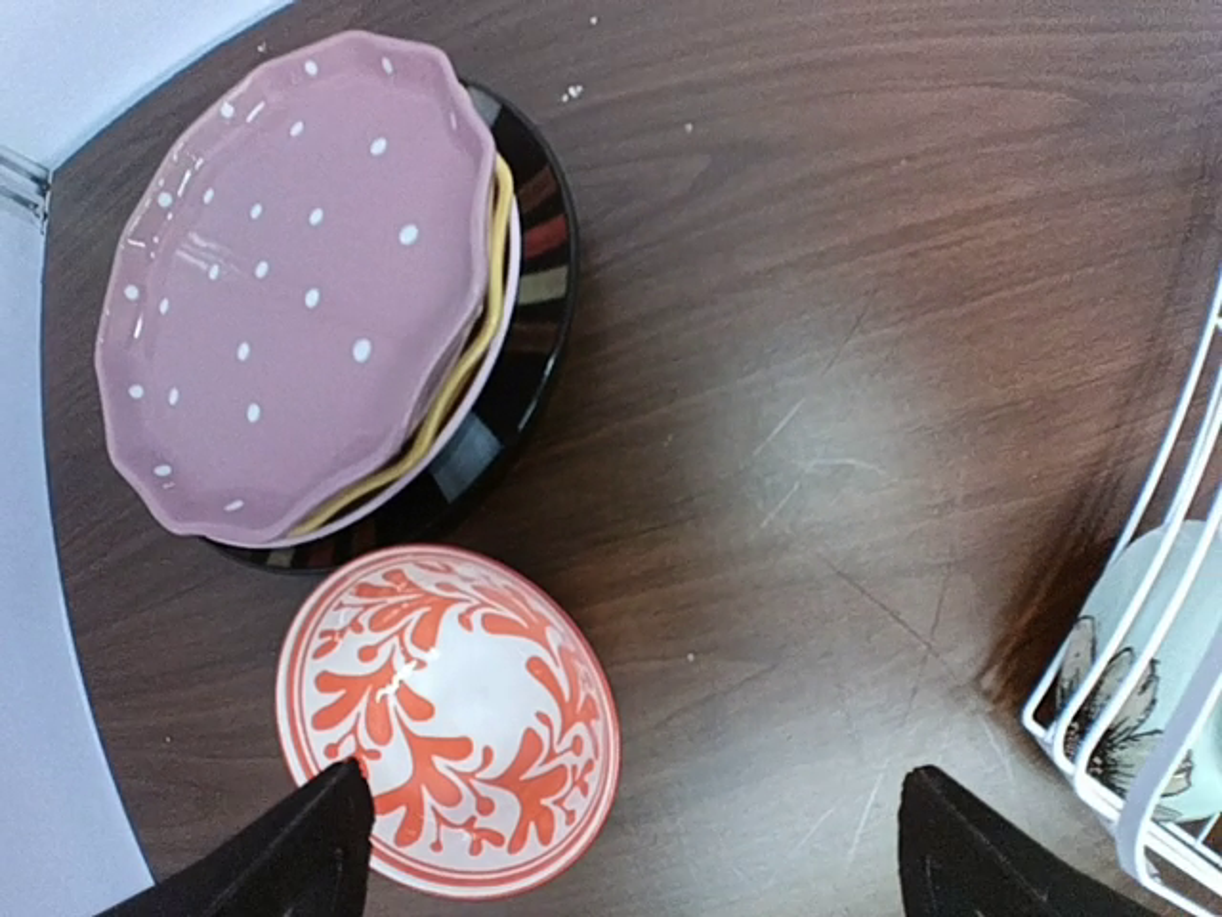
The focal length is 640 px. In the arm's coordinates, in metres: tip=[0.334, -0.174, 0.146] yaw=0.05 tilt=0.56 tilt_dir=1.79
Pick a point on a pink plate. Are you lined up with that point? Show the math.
Pink plate: pixel (294, 295)
Spot straight below the gripper: (673, 671)
Offset right in the image: about -0.129 m
Offset up in the image: about 0.130 m
Image right, in the arm's axes = (cos(yaw), sin(yaw)) = (cos(0.05), sin(0.05)) = (0.999, 0.050)
Image up, in the arm's axes = (-sin(yaw), cos(yaw)) = (-0.050, 0.999)
Move = offset right * image right + offset up * image up = -0.129 * (0.999, 0.050) + 0.130 * (-0.050, 0.999) = (-0.135, 0.123) m
Target = tip + move = (0.334, -0.174) + (-0.135, 0.123) = (0.199, -0.051) m
Distance to move = sqrt((-0.135)^2 + 0.123^2) = 0.183 m
Lined up (within 0.02 m)? 0.183 >= 0.02, so no
